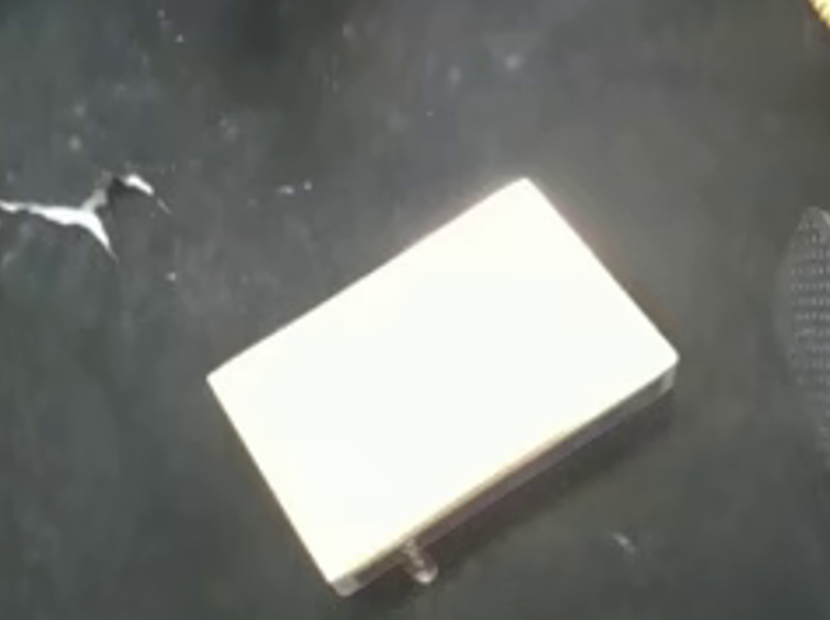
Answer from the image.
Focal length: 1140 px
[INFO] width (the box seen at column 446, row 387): 6.4 centimetres
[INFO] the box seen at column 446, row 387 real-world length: 9.7 centimetres
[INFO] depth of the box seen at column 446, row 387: 27.3 centimetres
